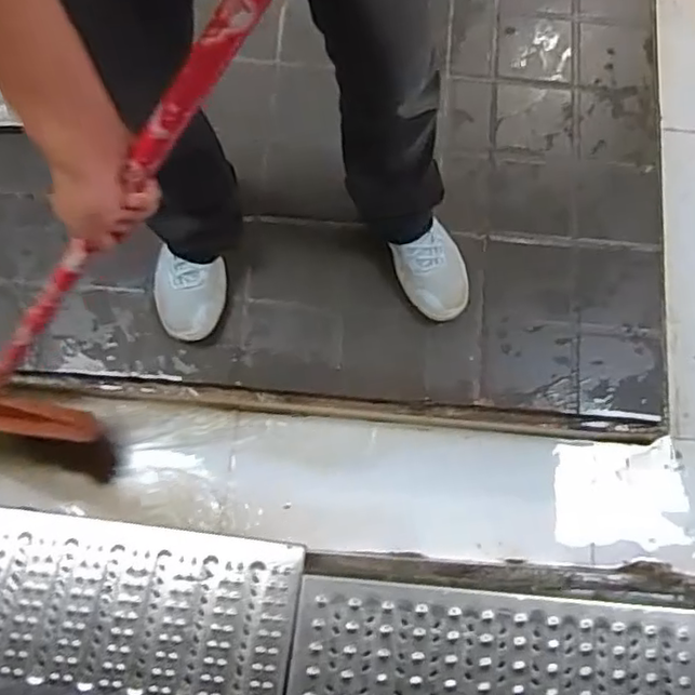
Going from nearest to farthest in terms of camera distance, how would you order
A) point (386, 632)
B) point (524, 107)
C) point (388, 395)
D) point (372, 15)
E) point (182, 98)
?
1. point (182, 98)
2. point (372, 15)
3. point (386, 632)
4. point (388, 395)
5. point (524, 107)

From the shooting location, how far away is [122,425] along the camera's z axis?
108.8 centimetres

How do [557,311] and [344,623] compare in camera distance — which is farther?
[557,311]

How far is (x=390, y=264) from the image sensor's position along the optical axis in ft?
3.42

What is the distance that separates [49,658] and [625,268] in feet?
3.26

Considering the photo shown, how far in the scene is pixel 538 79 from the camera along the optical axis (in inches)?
44.98

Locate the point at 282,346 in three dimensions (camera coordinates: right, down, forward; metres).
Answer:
(-0.096, -0.002, 1.033)

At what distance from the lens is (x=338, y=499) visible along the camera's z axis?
3.492ft

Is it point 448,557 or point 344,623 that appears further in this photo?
point 448,557

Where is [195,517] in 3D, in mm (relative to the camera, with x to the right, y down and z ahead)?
(-231, 262, 1054)

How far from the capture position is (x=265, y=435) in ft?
3.62

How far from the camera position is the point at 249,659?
0.89m

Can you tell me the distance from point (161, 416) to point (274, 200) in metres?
0.39

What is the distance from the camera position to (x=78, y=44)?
0.44 metres

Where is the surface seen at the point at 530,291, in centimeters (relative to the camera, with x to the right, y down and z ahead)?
(29.3, -9.0, 104.0)

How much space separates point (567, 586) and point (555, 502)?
0.16 m

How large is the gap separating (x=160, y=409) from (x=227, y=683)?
1.407 ft

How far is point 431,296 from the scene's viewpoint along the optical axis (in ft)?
3.21

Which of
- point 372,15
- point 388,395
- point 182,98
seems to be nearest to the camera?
point 182,98

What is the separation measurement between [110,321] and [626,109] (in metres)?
0.91

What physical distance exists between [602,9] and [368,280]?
690 mm

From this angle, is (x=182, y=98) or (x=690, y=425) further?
(x=690, y=425)

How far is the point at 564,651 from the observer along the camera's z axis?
0.87m
